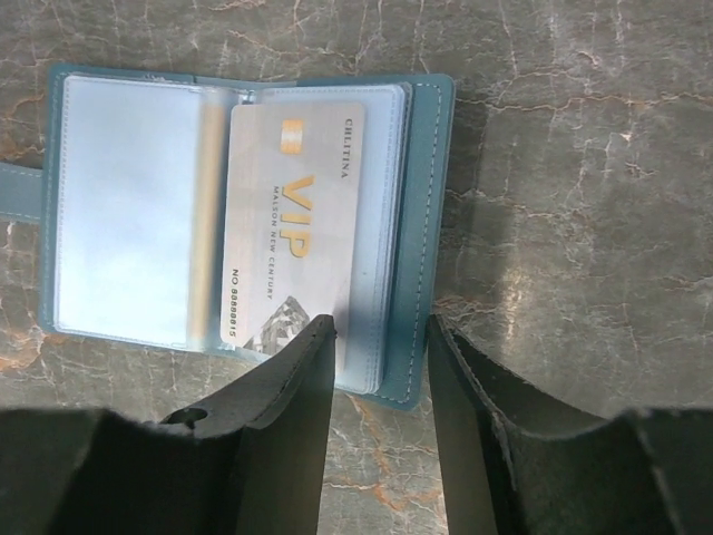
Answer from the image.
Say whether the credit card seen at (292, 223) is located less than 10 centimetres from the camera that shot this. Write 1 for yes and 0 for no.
0
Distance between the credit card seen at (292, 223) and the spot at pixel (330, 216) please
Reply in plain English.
It comes to 1.5 centimetres.
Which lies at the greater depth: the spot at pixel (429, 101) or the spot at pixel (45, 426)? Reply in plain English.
Looks like the spot at pixel (429, 101).
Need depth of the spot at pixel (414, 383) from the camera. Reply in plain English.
About 15.2 centimetres.
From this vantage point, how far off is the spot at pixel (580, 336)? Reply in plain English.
Approximately 16.6 centimetres.
